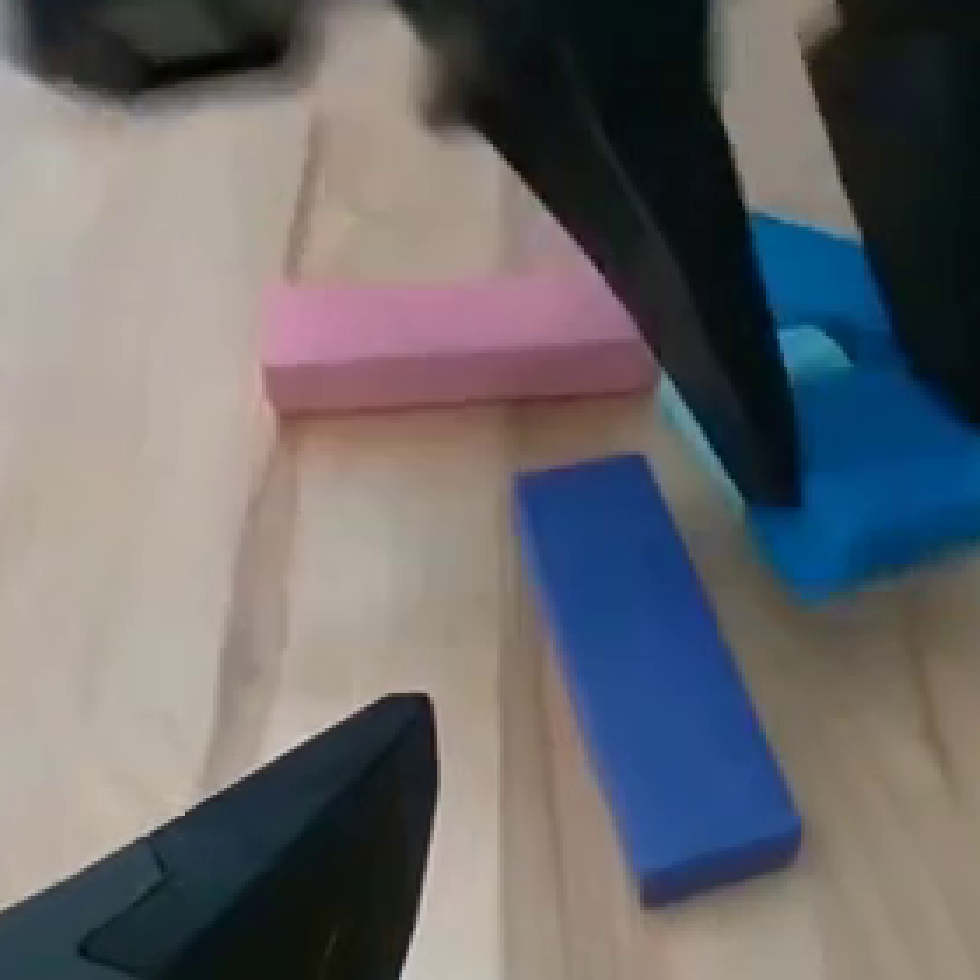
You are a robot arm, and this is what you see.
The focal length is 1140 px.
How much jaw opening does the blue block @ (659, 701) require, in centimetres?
2.6 centimetres
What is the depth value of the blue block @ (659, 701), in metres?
0.173 metres
